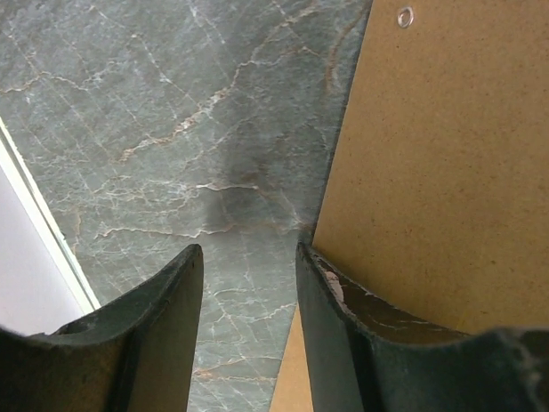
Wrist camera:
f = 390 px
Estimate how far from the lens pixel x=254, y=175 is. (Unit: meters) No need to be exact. Looks like 0.14 m.
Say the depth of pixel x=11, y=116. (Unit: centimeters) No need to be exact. Maybe 16 cm.
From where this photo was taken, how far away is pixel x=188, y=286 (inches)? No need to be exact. Depth: 4 in.
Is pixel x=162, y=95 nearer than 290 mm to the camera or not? yes
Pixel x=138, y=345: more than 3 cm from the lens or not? yes
